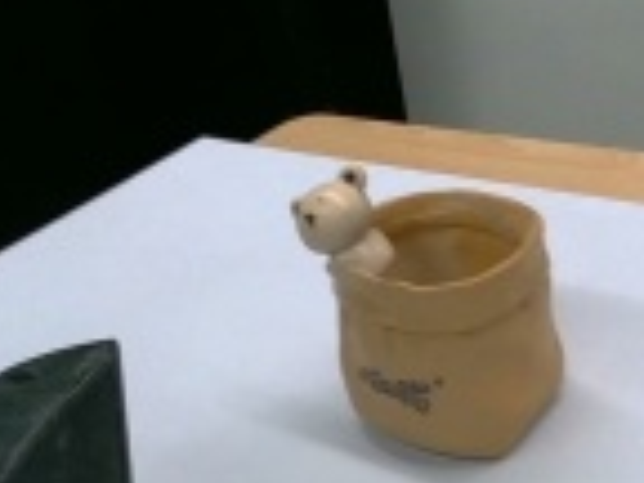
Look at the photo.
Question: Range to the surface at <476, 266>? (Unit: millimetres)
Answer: 376 millimetres

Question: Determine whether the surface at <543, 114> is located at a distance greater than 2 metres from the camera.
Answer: No

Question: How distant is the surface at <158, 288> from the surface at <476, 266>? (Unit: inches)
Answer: 8.5 inches

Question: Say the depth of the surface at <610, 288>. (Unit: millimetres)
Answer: 426 millimetres

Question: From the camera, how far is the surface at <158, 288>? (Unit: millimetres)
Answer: 533 millimetres

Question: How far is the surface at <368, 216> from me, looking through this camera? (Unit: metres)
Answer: 0.338 metres

